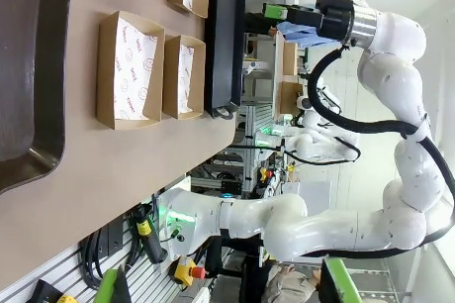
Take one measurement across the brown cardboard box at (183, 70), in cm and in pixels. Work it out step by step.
Actual size ≈ 15.7 cm
Edges: (182, 119), (185, 36)
Size in pixels = sqrt((185 - 182)^2 + (119 - 36)^2) = 83 px
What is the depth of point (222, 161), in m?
2.77
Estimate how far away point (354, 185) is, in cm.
444.7
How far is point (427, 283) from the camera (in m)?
3.57
